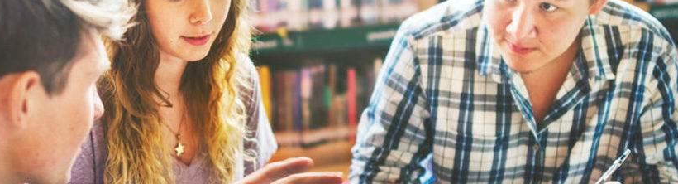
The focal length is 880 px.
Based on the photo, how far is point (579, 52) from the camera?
157 cm

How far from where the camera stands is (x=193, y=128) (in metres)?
1.56

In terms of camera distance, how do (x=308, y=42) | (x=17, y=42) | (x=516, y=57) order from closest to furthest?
(x=17, y=42), (x=516, y=57), (x=308, y=42)

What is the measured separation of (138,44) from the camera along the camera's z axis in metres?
1.43

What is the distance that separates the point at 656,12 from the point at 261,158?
1.91m

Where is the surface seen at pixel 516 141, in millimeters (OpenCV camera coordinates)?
(324, 90, 1593)

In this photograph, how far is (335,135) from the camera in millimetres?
2919

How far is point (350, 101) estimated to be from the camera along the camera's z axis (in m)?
2.90

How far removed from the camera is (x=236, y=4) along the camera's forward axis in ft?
5.15

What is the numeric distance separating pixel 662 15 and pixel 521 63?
1834 millimetres

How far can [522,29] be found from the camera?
4.61 feet

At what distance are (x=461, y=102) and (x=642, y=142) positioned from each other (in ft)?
1.12

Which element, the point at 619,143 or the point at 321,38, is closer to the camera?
the point at 619,143

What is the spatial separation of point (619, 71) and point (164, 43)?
0.79 metres

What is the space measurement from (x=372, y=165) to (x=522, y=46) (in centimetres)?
37

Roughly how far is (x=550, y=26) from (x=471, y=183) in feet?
1.18

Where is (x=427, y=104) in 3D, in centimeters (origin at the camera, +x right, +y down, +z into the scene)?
(16, 2, 161)

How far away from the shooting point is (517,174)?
5.32 feet

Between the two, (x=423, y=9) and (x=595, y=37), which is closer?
(x=595, y=37)

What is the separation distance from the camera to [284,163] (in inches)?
47.7

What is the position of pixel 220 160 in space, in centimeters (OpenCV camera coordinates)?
(-21, 12, 155)

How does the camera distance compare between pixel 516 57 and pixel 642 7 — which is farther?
pixel 642 7

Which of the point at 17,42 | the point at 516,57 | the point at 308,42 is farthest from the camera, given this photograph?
the point at 308,42
